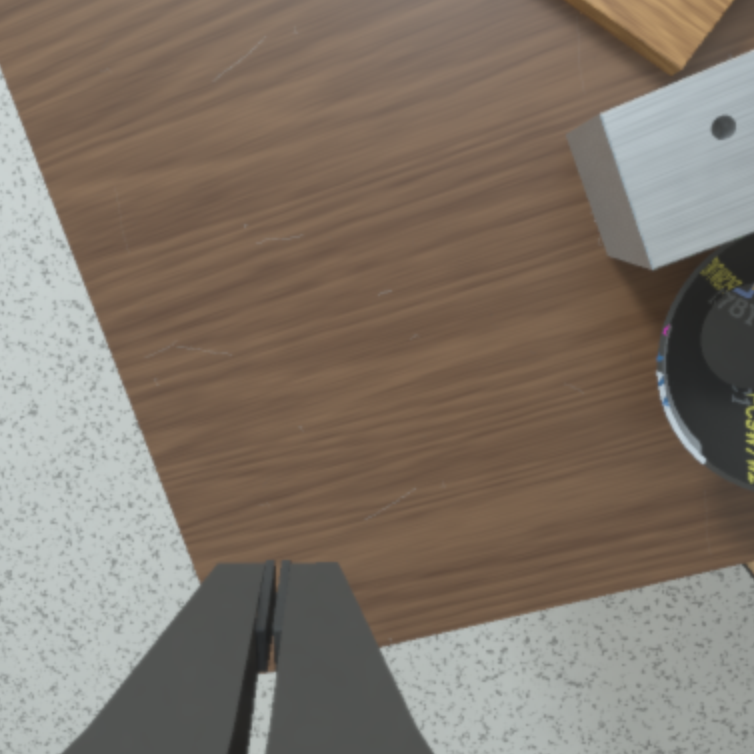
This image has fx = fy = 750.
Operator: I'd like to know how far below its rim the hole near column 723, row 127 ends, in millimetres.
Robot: 12 millimeters
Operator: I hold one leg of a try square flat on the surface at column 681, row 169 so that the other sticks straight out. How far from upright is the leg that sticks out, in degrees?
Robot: 0 deg
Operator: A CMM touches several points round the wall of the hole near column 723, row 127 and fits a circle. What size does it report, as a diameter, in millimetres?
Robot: 7 millimeters
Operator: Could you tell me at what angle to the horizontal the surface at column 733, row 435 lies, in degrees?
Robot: 59 deg
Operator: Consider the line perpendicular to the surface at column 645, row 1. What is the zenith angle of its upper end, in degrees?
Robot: 0 deg
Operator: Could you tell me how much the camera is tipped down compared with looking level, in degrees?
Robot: 76 deg
